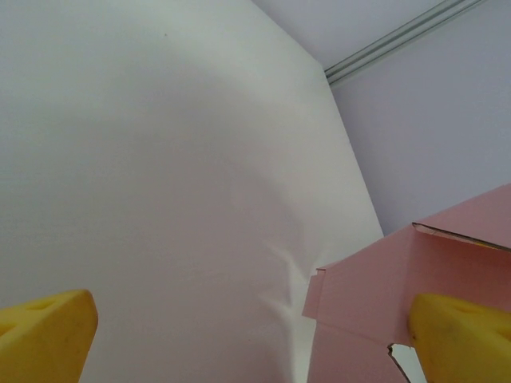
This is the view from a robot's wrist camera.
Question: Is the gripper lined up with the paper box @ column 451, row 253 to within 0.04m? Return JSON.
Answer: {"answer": false}

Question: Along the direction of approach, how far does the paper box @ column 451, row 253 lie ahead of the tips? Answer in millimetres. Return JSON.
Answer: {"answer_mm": 18}

